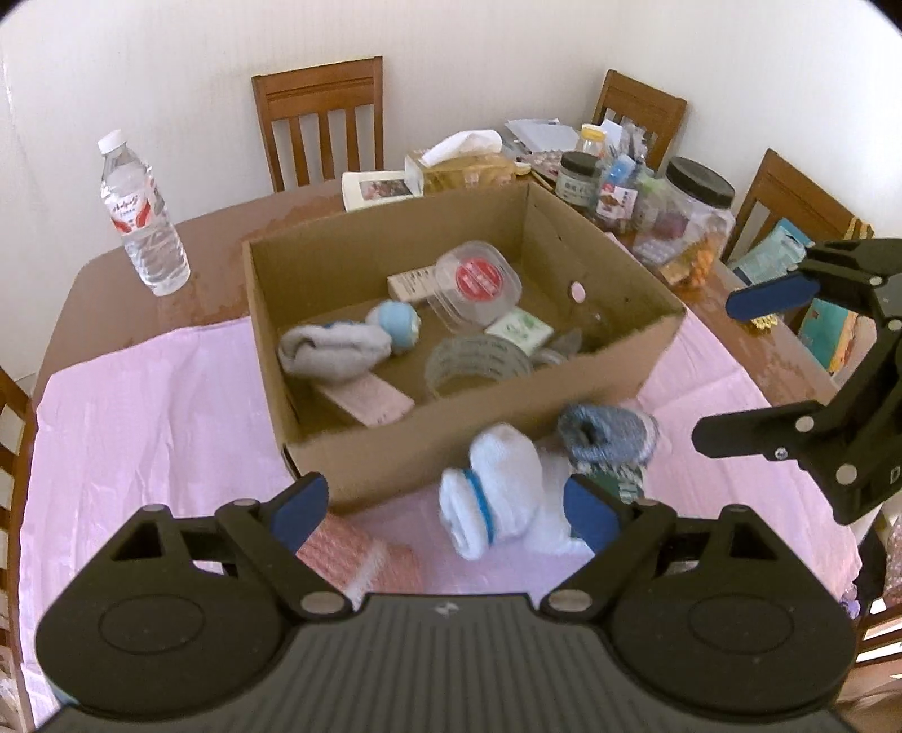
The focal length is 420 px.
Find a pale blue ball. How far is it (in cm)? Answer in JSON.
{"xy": [398, 325], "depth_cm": 34.9}
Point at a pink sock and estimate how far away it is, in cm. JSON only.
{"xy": [361, 559], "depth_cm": 23.1}
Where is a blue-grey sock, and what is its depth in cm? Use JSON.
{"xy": [609, 435], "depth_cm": 25.6}
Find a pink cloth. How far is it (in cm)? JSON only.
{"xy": [141, 429], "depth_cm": 30.9}
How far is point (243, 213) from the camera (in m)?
0.563
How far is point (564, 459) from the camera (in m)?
0.269
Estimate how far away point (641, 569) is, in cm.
6.8
